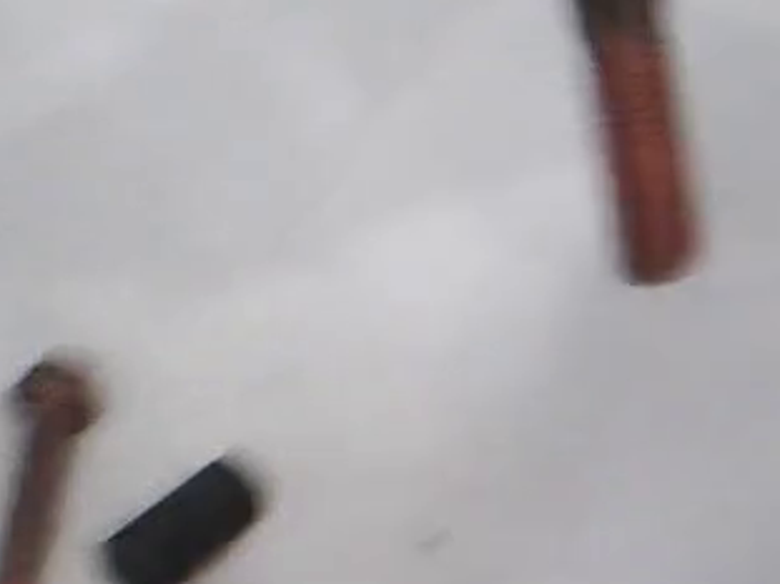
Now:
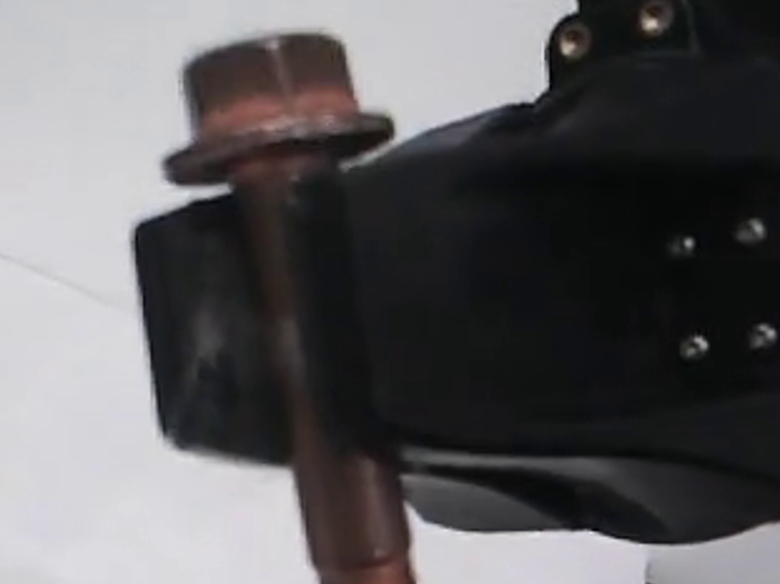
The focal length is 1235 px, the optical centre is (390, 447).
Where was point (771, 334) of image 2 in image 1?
moved
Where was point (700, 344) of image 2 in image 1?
moved
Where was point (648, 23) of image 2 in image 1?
moved
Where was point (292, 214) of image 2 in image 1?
moved
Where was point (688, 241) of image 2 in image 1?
moved
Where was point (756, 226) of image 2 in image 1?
moved
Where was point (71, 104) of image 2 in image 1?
out of view
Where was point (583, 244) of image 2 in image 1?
moved
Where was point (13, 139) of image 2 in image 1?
out of view
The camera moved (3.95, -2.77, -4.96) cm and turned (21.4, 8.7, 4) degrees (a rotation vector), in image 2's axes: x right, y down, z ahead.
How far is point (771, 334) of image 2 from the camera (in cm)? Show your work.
In image 1: it moved, so can't triangulate
Estimated depth ≈ 13.2 cm
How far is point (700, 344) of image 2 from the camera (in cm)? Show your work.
In image 1: it moved, so can't triangulate
Estimated depth ≈ 13.4 cm
